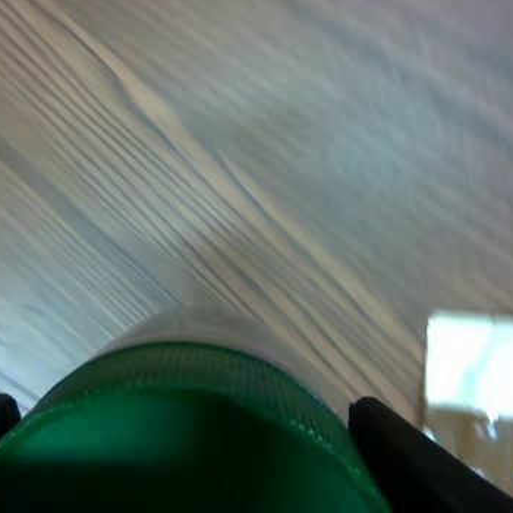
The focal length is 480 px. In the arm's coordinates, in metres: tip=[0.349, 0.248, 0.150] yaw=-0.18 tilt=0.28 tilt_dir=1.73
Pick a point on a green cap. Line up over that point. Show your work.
Green cap: at (179, 427)
Going straight down, the gripper lands at: (219, 264)
Offset right in the picture ≈ 0.001 m
Offset up in the picture ≈ 0.014 m (measured in the arm's xy plane; from this camera angle, the point appears below the landing spot)
Picture right, in the arm's axes = (cos(yaw), sin(yaw)) = (cos(-0.18), sin(-0.18)) = (0.984, -0.179)
Picture up, in the arm's axes = (-sin(yaw), cos(yaw)) = (0.179, 0.984)
Move = offset right × picture right + offset up × picture up = 0.001 × (0.984, -0.179) + 0.014 × (0.179, 0.984) = (0.003, 0.014) m
Goal = tip + move = (0.349, 0.248) + (0.003, 0.014) = (0.352, 0.262) m
Distance to move = √(0.003² + 0.014²) = 0.014 m
Lined up to begin with (within 0.02 m)? 0.014 < 0.02, so yes
